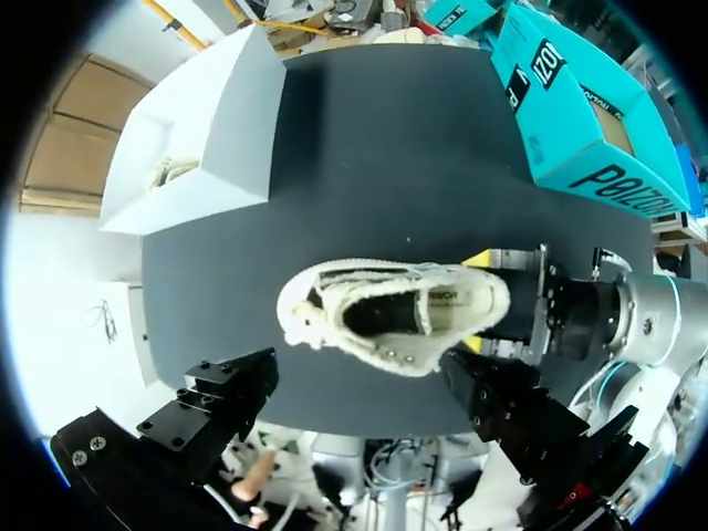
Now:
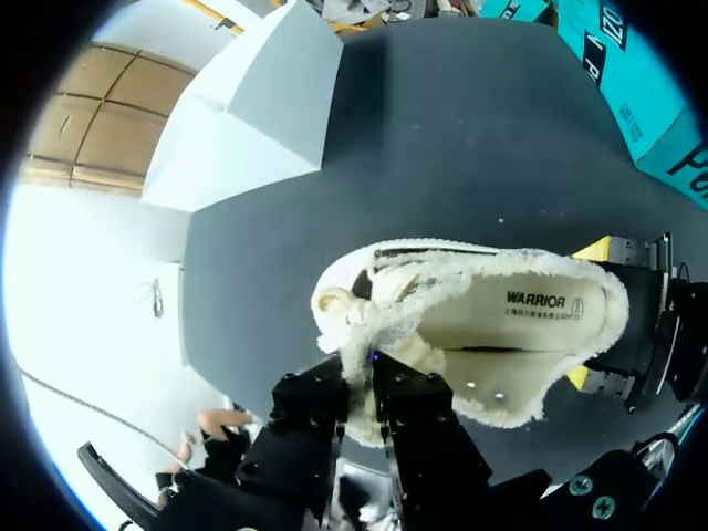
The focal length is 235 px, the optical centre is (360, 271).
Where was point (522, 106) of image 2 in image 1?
[441, 140]
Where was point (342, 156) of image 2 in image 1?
[287, 188]
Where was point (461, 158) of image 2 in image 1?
[385, 191]
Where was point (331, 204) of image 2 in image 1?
[280, 230]
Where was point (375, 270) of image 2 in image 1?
[322, 288]
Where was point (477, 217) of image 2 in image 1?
[396, 238]
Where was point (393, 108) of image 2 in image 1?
[329, 144]
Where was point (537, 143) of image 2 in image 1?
[449, 173]
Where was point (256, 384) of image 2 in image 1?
hidden
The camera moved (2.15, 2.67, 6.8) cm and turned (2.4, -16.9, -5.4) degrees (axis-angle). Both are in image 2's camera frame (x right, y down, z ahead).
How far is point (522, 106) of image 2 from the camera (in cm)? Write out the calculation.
Match in image 1: (441, 140)
Lens distortion: too large to triangulate
Depth by eye: about 15.6 cm
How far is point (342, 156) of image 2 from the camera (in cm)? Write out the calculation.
Match in image 1: (287, 188)
Lens distortion: too large to triangulate
Depth by eye: about 24.7 cm
